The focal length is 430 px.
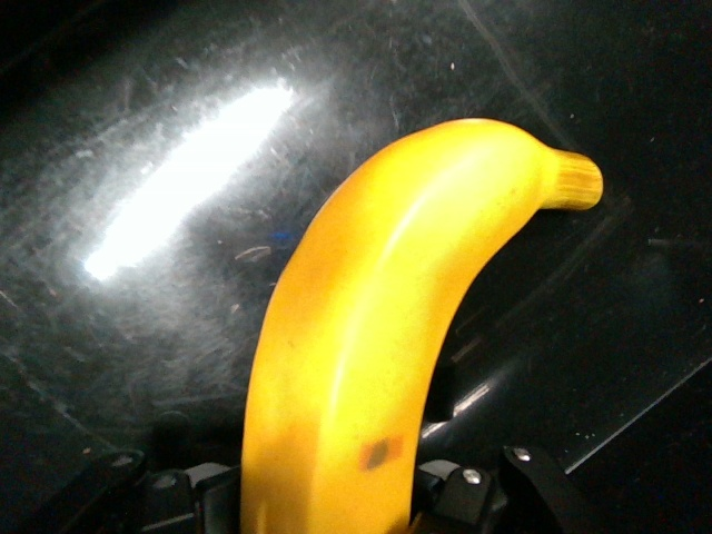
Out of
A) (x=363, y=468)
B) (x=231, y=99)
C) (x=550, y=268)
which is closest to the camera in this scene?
(x=363, y=468)

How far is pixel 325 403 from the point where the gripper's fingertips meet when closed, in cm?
8.0

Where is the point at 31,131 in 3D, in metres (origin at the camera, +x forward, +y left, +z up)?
(0.121, 0.093, 0.040)

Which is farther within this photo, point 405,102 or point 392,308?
point 405,102

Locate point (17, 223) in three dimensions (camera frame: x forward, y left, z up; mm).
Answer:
(124, 100, 14)

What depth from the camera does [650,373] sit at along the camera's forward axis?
0.16m

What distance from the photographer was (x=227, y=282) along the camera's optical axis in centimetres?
13.5

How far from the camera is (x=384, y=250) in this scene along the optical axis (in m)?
0.10

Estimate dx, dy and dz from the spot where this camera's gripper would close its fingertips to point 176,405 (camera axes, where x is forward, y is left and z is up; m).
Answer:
(-0.026, 0.049, 0.019)

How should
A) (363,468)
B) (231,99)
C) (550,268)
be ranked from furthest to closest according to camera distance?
(550,268), (231,99), (363,468)

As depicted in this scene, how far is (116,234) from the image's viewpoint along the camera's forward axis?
0.13 meters

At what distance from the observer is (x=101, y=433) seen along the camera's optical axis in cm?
13.5

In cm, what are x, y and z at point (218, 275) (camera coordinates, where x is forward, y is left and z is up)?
(13.4, 4.4, -0.1)

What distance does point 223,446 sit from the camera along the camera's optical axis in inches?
5.56

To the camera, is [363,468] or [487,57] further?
[487,57]

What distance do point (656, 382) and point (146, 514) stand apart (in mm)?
176

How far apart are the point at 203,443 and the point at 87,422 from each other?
36 mm

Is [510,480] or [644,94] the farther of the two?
[644,94]

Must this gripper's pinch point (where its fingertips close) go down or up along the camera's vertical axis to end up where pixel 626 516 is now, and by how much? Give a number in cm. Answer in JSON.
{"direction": "down", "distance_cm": 1.9}

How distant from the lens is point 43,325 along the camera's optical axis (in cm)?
12.9

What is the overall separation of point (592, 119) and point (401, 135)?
0.07 metres

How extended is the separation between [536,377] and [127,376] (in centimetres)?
13.9

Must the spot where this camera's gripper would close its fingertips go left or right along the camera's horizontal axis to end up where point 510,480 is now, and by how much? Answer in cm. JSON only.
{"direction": "right", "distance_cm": 5.0}

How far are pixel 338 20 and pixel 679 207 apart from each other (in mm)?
136

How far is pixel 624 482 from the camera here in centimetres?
15.0

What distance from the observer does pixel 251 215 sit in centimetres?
13.3

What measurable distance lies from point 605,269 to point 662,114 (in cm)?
5.8
